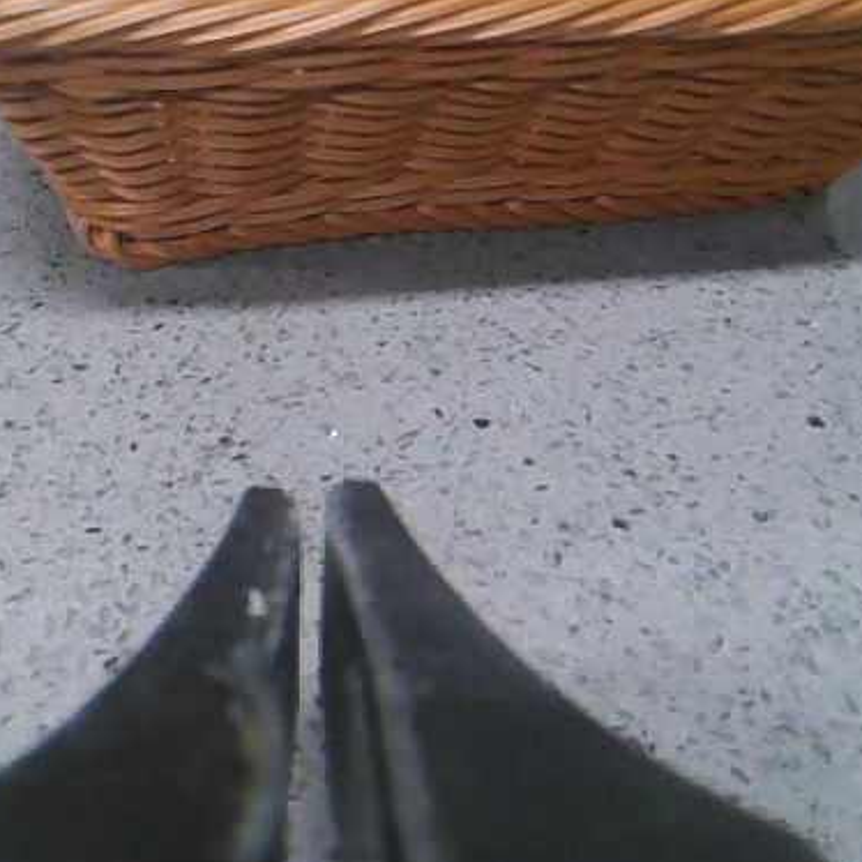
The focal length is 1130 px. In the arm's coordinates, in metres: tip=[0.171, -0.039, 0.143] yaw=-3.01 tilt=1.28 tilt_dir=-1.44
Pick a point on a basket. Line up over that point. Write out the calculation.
Basket: at (256, 19)
Spot straight below the gripper: (283, 814)
Gap right in the image ~ -0.009 m
Gap up in the image ~ 0.097 m
Image right, in the arm's axes = (cos(yaw), sin(yaw)) = (cos(-3.01), sin(-3.01)) = (-0.991, -0.131)
Image up, in the arm's axes = (-sin(yaw), cos(yaw)) = (0.131, -0.991)
Move = gap right * image right + gap up * image up = -0.009 * (-0.991, -0.131) + 0.097 * (0.131, -0.991) = (0.022, -0.095) m
Target = tip + move = (0.171, -0.039) + (0.022, -0.095) = (0.193, -0.134) m
Distance to move = sqrt(0.022**2 + (-0.095)**2) = 0.098 m
Lined up already (within 0.02 m)? 0.098 >= 0.02, so no
